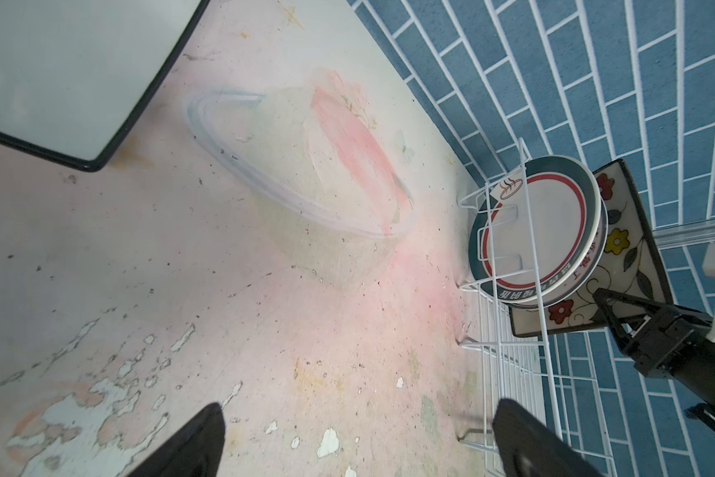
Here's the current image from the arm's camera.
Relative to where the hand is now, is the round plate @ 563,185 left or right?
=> It's right for the round plate @ 563,185.
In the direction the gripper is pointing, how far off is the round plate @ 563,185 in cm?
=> The round plate @ 563,185: 28.4 cm.
